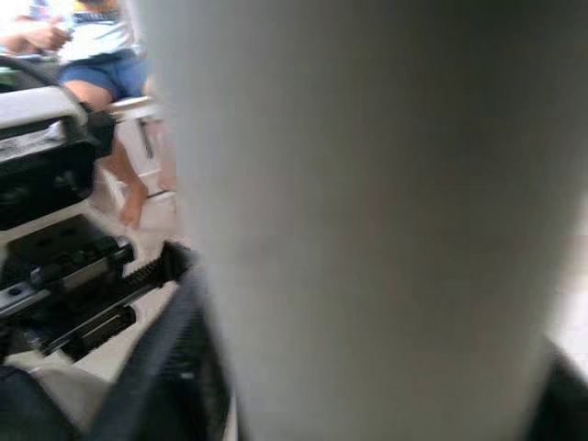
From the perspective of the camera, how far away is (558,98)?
4.2 centimetres

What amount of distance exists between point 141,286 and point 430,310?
160mm

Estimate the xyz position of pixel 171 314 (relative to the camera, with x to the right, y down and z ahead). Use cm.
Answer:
(-2.1, 1.7, 6.7)

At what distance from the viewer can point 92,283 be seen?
16.6cm

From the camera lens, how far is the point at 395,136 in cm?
4.3

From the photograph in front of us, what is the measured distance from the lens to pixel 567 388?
0.191ft

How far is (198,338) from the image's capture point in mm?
64

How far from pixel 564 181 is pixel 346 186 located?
2.8 cm

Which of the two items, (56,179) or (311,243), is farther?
(56,179)

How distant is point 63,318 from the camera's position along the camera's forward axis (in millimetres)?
165

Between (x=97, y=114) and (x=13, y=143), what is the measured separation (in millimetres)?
39

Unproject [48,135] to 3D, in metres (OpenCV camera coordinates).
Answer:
(-0.090, -0.031, 0.139)

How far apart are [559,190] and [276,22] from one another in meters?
0.040

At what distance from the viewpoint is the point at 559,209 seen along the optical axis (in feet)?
0.160

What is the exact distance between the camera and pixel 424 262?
0.048 metres

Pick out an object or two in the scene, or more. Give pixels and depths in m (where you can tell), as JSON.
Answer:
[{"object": "leg", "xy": [367, 220], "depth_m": 0.046}, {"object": "seated person", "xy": [87, 55]}]

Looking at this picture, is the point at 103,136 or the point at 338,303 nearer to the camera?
the point at 338,303
